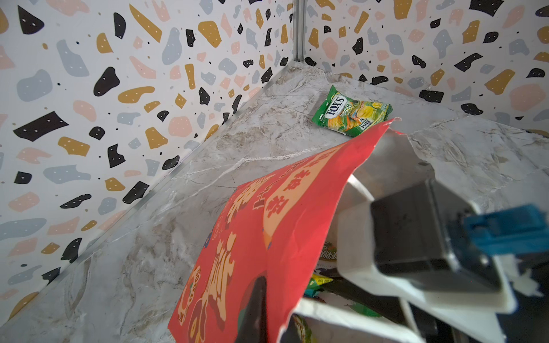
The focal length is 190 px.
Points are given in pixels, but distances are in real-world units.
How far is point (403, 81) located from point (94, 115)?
761mm

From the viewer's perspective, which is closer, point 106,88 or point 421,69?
point 106,88

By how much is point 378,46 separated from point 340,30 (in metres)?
0.122

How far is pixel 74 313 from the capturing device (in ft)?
1.088

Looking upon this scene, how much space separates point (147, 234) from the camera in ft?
1.291

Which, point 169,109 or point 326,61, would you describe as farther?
point 326,61

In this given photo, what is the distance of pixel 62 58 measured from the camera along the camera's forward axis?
10.69 inches

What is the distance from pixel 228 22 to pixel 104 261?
0.548m

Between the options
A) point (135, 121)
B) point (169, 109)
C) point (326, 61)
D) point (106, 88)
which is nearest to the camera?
point (106, 88)

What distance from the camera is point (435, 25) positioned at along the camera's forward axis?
461 millimetres

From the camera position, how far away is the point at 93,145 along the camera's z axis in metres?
0.344

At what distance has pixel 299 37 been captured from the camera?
0.651 m

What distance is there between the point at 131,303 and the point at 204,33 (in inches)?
20.21

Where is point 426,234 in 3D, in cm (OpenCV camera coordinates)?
(6.0, 1.9, 7.3)

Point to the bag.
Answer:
[267,208]

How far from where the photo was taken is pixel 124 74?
335 mm

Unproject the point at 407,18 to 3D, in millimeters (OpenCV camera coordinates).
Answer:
(344, -382, 481)

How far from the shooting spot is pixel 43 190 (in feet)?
1.033
